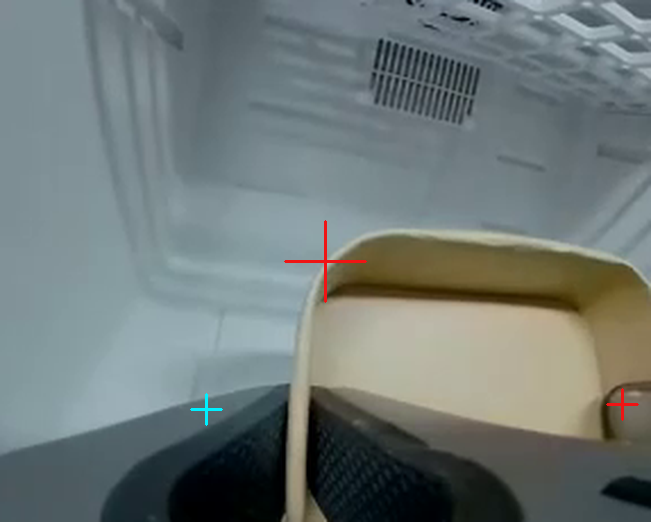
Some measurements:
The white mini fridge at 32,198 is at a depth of eighty-three millimetres.
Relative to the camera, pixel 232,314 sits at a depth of two hundred forty-one millimetres.
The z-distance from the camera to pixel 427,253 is one hundred twenty-nine millimetres.
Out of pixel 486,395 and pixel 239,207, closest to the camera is pixel 486,395.
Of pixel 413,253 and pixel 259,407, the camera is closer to pixel 259,407.
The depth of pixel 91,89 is ninety-seven millimetres.
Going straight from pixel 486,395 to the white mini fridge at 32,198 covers one hundred eighty-eight millimetres.
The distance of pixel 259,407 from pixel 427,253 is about eighty millimetres.
